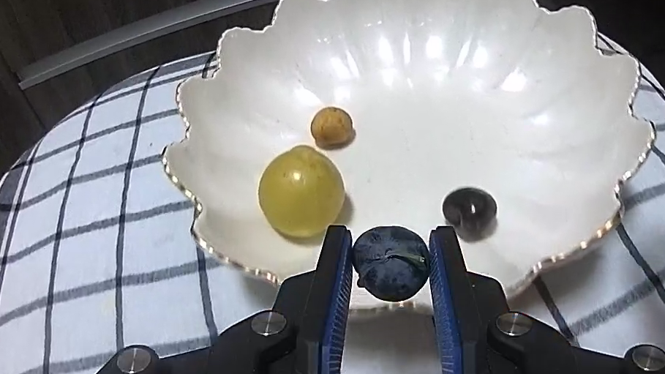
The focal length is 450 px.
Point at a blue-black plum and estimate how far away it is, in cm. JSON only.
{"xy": [391, 260], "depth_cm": 11.3}
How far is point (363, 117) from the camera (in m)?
0.327
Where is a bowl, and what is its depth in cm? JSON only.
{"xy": [584, 60], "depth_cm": 28.1}
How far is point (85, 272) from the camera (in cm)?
24.0
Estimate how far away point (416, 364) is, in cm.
19.9
